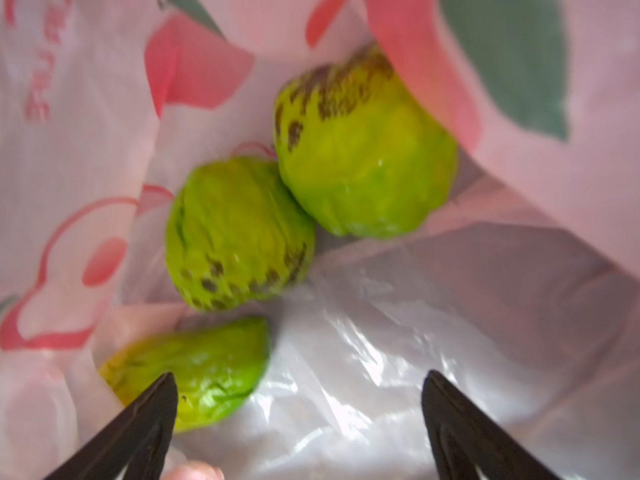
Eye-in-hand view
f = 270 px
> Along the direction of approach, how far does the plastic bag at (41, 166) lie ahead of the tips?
Approximately 19.8 centimetres.
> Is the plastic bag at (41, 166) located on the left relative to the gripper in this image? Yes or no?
Yes.
